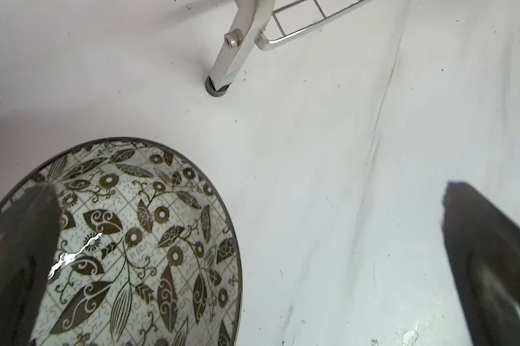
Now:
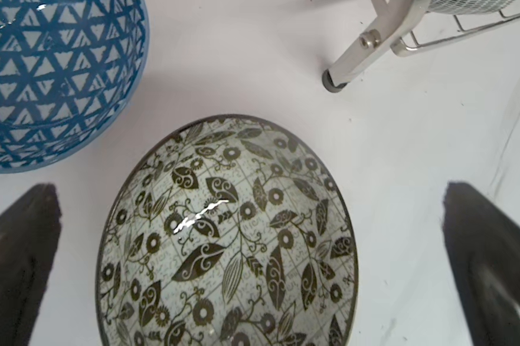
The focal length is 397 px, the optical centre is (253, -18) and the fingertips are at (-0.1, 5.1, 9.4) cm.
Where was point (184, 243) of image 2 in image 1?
[63, 289]
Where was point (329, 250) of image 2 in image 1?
[215, 256]
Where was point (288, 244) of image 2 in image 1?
[178, 260]
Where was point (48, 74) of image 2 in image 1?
out of view
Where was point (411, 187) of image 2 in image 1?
[298, 171]
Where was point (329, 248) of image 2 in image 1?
[215, 253]
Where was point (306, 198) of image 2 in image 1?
[191, 209]
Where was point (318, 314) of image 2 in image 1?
[208, 324]
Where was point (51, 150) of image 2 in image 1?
out of view
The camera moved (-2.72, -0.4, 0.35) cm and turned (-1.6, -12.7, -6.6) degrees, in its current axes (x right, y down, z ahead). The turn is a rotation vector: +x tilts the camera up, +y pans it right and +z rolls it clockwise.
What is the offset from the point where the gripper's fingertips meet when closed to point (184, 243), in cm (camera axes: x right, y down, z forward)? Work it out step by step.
Same point in image 1: (63, 289)
Lens distortion: small
Corrected for the turn = (63, 289) rotated by (1.6, 12.7, 6.6) degrees = (136, 231)
Shift in x = 136 - 184 = -48 px
Pixels from centre = 136 - 253 = -117 px
Depth = (focal length × move right - pixels from centre × move ahead) / shift = (397 × (-2.72) - (-117) × 0.35) / (-48) = (-1079.84 - (-40.95)) / (-48) = -1038.89 / (-48) = 21.6 cm
Right of the camera ≈ -3.8 cm
Down from the camera ≈ 13.3 cm
Offset = (right, down, depth) - fingertips = (-3.8, 13.3, 21.6) - (-0.1, 5.1, 9.4) = (-3.7, 8.2, 12.2) cm
Between the fingers? no
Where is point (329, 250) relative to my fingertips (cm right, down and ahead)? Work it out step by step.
Same point in image 1: (215, 256)
Lens distortion: small
Corrected for the turn = (215, 256) rotated by (1.6, 12.7, 6.6) degrees = (273, 238)
Shift in x = 273 - 329 = -56 px
Pixels from centre = 273 - 253 = 20 px
Depth = (focal length × move right - pixels from centre × move ahead) / shift = (397 × (-2.72) - 20 × 0.35) / (-56) = (-1079.84 - 7) / (-56) = -1086.84 / (-56) = 19.4 cm
Right of the camera ≈ 3.7 cm
Down from the camera ≈ 12.3 cm
Offset = (right, down, depth) - fingertips = (3.7, 12.3, 19.4) - (-0.1, 5.1, 9.4) = (3.8, 7.2, 10.0) cm
Between the fingers? no
